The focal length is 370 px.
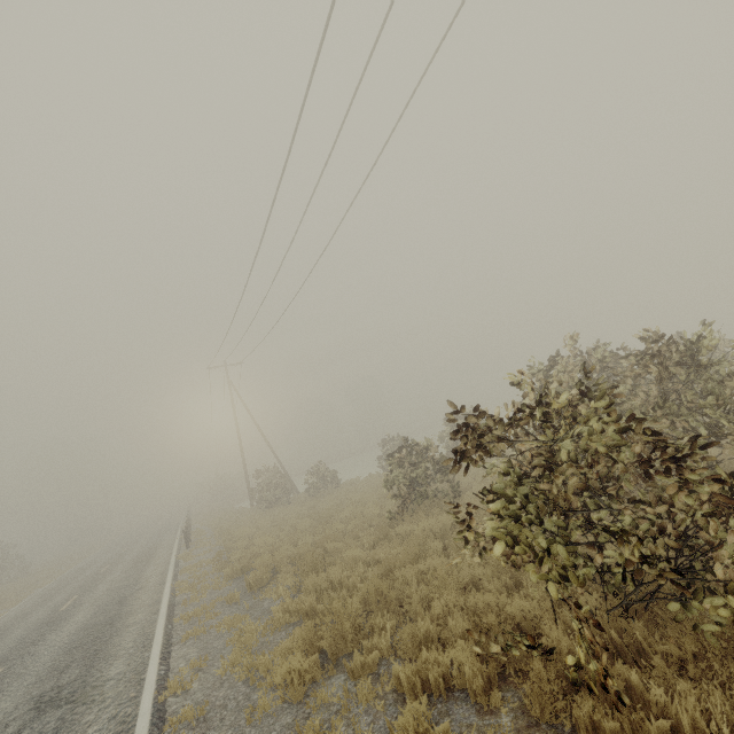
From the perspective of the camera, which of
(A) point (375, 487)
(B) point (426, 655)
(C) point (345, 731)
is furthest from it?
(A) point (375, 487)

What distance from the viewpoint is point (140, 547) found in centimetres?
2542

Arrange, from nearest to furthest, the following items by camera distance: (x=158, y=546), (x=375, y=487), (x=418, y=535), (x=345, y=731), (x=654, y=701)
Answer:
(x=654, y=701) < (x=345, y=731) < (x=418, y=535) < (x=375, y=487) < (x=158, y=546)

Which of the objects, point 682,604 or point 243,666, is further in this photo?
point 243,666

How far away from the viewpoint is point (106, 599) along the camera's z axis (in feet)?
43.3

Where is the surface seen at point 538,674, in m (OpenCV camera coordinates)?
(1.74, 3.13, 3.73)

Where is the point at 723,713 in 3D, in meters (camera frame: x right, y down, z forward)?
(2.90, 2.83, 2.99)

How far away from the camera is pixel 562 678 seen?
3.93m

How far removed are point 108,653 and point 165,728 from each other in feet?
14.7

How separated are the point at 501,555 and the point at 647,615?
165 centimetres

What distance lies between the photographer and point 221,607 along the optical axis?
30.8 ft

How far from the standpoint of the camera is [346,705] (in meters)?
4.43

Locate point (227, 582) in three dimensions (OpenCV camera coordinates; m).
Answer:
(-4.35, 6.71, 11.45)

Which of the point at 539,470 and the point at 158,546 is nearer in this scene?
the point at 539,470

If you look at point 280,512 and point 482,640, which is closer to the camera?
point 482,640

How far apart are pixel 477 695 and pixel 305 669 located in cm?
269

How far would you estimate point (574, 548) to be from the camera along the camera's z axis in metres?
3.55

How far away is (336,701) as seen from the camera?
14.5 feet

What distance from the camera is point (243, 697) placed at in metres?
5.35

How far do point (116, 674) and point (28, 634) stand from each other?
808 centimetres
